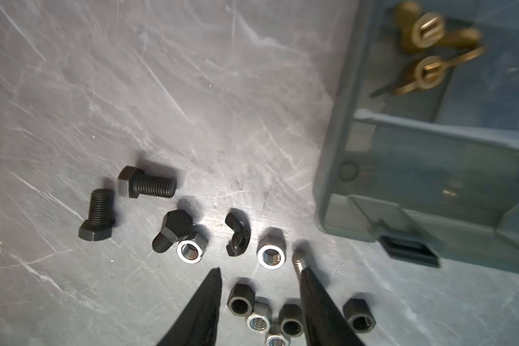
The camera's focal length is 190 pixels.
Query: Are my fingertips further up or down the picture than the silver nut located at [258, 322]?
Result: Up
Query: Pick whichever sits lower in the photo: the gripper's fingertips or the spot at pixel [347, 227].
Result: The gripper's fingertips
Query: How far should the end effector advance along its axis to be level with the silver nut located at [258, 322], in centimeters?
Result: Around 5 cm
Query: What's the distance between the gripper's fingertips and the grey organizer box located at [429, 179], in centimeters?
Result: Around 15 cm
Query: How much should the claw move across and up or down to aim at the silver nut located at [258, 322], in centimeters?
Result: Left: 0 cm, down: 13 cm
